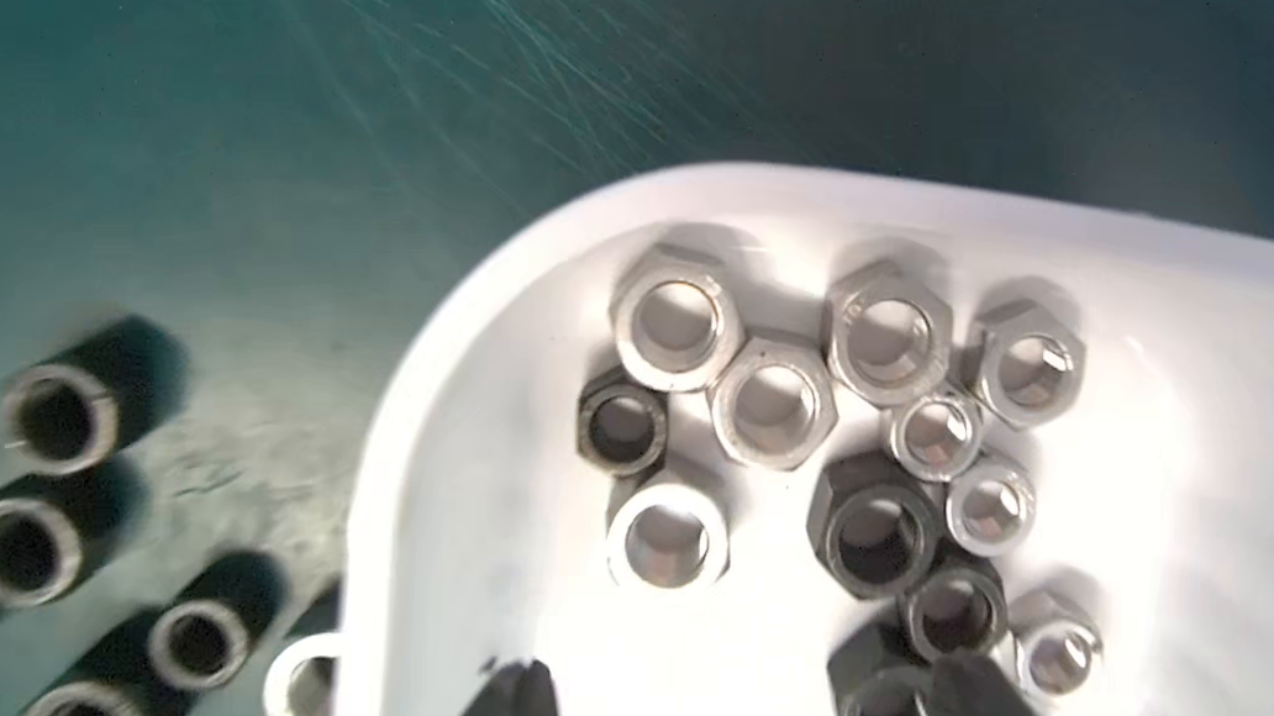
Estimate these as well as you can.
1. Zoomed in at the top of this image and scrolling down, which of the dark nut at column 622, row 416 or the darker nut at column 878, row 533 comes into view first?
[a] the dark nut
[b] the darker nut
a
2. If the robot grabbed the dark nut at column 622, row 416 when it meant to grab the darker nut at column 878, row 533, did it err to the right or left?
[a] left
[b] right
a
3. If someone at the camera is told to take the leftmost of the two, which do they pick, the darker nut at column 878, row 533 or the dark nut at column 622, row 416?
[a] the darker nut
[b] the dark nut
b
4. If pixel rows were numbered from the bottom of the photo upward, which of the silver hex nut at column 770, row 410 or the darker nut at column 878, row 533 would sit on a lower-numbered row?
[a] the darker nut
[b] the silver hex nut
a
